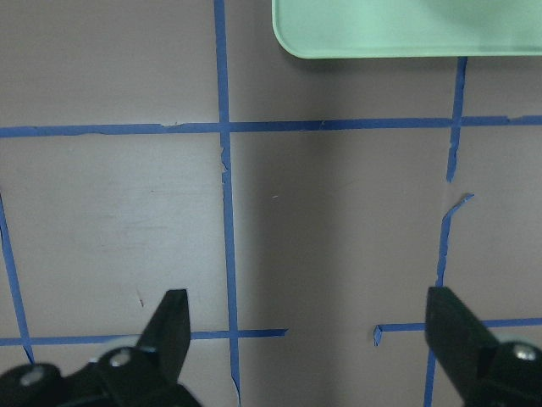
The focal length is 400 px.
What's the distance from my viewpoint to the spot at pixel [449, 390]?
approximately 19.3 in

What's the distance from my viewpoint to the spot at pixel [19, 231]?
approximately 16.3 in

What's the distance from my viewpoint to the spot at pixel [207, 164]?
approximately 15.9 in

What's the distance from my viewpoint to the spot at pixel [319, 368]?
approximately 18.7 in

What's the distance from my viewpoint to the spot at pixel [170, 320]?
approximately 4.8 in

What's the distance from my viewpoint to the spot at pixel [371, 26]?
approximately 14.8 in

